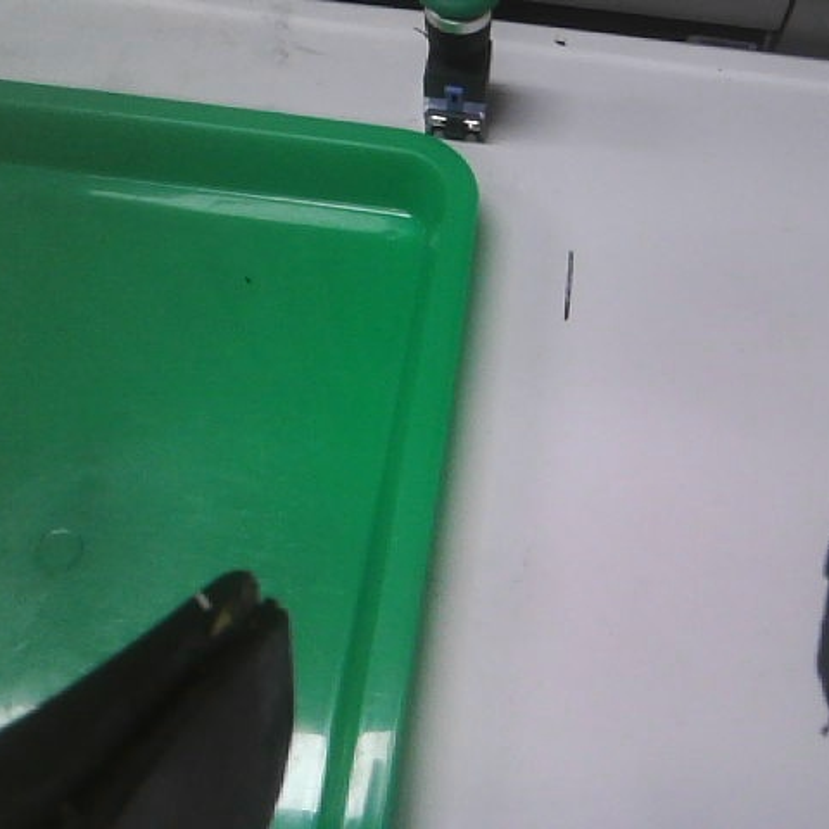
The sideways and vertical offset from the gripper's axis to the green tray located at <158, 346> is 6.1in left and 1.3in down.
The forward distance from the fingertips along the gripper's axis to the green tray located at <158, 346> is 9.1in.
